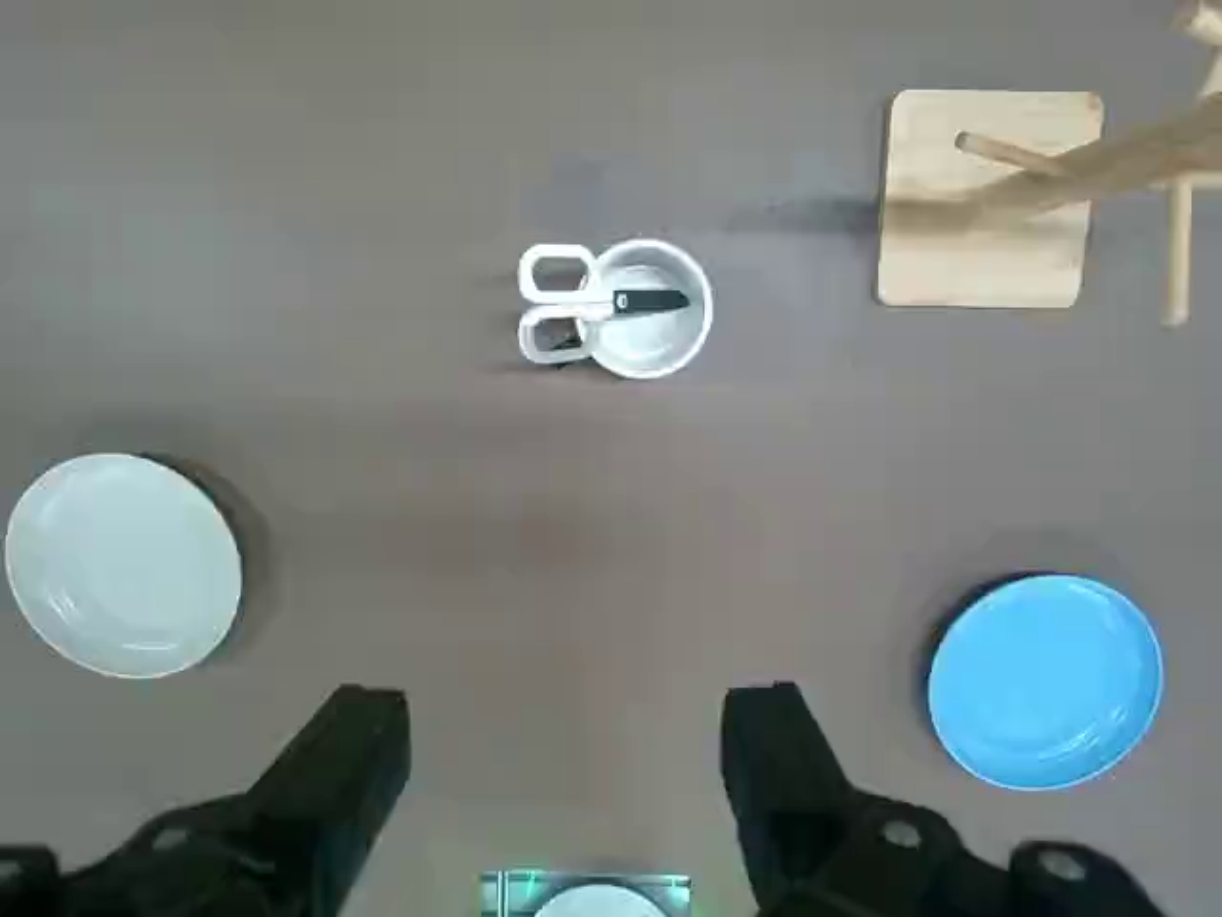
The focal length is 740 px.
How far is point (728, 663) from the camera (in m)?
0.653
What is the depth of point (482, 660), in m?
0.657
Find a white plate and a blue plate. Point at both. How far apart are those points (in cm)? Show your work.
White plate: pixel (123, 564), depth ≈ 64.2 cm
Blue plate: pixel (1047, 682), depth ≈ 64.1 cm
Offset across the image ≈ 81.6 cm
Depth offset = 64.2 - 64.1 = 0.1 cm
Total distance = sqrt(offset across the image^2 + depth offset^2) = sqrt(81.6^2 + 0.1^2) = 81.6 cm
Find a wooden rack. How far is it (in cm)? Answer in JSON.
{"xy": [988, 190], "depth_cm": 56.1}
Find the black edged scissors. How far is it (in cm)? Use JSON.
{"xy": [560, 304], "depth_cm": 49.1}
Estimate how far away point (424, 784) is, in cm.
68.1
